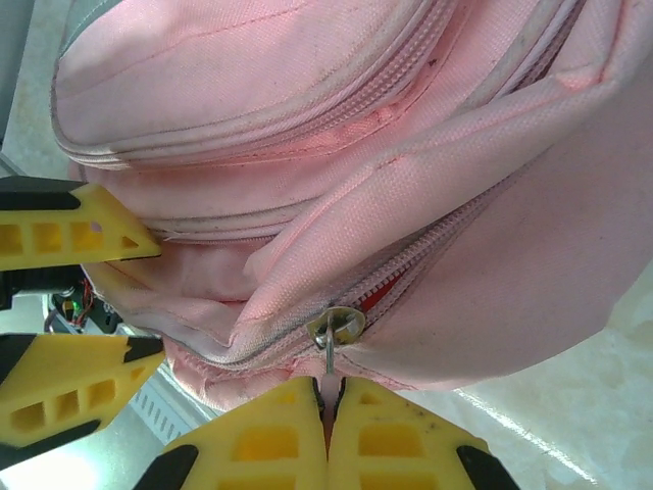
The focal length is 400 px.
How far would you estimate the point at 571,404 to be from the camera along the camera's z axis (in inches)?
8.53

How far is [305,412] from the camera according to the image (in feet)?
0.242

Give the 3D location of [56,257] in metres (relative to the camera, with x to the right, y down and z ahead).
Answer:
(-0.095, 0.003, 0.140)

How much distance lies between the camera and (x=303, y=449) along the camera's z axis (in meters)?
0.063

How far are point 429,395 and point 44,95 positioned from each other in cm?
57.2

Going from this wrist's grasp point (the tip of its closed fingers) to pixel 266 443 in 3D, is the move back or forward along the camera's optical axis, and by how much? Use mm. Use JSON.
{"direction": "back", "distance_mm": 22}

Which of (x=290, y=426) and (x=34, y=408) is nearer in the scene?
(x=290, y=426)

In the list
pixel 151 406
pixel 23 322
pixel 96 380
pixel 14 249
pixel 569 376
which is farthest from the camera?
pixel 23 322

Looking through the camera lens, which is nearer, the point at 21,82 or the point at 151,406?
the point at 151,406

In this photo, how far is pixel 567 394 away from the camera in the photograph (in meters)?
0.218

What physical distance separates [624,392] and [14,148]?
2.324 ft

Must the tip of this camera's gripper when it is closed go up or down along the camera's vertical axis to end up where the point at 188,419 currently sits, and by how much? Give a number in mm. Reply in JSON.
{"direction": "down", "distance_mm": 121}

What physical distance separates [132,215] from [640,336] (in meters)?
0.247

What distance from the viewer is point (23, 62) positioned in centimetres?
53.4

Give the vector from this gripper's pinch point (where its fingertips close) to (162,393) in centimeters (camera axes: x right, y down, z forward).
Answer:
(-15.9, 10.4, 29.3)

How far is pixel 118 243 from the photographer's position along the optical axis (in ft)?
0.497

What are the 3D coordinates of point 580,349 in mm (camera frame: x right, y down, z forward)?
(137, 54, 215)

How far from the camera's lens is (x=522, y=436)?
0.229 metres

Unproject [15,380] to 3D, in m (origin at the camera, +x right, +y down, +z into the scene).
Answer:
(-0.115, 0.048, 0.147)

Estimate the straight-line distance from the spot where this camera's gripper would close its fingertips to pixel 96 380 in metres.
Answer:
0.111

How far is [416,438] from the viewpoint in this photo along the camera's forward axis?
0.067 meters

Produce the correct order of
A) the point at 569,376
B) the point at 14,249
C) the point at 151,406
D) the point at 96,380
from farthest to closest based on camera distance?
the point at 151,406
the point at 569,376
the point at 96,380
the point at 14,249

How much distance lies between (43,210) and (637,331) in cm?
27.0

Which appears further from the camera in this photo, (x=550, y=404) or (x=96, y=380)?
(x=550, y=404)

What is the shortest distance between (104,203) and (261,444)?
11.7 cm

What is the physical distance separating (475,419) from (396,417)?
0.200 metres

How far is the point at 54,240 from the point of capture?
14.0 centimetres
